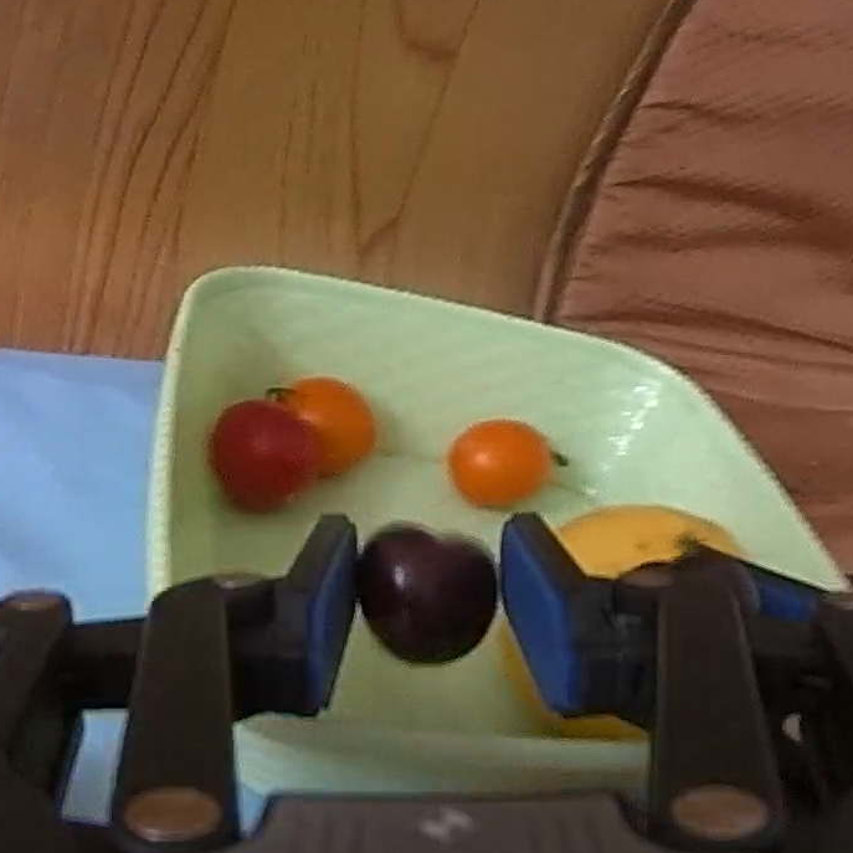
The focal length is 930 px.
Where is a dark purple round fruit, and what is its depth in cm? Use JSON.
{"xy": [430, 606], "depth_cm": 14.3}
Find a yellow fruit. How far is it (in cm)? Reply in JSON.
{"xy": [641, 538], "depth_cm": 20.9}
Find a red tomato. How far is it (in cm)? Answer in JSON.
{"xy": [258, 453], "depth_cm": 25.0}
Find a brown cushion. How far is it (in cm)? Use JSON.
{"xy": [808, 240], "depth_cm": 45.2}
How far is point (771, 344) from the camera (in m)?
0.47
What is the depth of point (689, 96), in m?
0.38
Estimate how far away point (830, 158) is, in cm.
42.5
